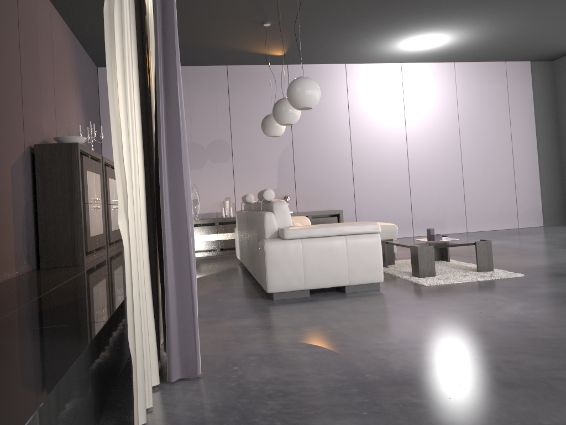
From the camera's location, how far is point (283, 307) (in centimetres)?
344

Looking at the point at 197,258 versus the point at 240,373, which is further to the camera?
the point at 197,258

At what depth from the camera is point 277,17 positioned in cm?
601

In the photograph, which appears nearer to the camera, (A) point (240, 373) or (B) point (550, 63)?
(A) point (240, 373)

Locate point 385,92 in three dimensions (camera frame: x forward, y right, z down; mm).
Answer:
(8381, 1755, -1644)

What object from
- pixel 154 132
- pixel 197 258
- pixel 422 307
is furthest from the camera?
pixel 197 258

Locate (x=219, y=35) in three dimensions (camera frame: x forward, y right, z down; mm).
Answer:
(6497, -847, -2030)

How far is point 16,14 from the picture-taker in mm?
4091

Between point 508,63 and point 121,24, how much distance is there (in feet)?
28.3

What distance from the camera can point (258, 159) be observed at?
796 cm

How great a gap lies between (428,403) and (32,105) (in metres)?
4.11

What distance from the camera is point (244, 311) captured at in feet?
11.1

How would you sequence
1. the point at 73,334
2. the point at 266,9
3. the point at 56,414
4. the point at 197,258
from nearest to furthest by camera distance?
the point at 56,414 < the point at 73,334 < the point at 266,9 < the point at 197,258

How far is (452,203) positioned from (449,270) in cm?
432

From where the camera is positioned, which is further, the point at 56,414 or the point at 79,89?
the point at 79,89

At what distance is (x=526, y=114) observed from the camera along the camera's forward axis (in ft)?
29.0

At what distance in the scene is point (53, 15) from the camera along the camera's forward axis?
207 inches

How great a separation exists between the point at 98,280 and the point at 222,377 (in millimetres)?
1493

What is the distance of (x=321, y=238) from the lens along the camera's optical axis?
377 cm

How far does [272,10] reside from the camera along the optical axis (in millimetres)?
5775

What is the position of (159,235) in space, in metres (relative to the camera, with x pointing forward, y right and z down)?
(2.52, -0.64, 0.24)

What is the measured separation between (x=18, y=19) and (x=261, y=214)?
8.69 ft

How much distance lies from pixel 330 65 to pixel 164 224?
6.69 meters
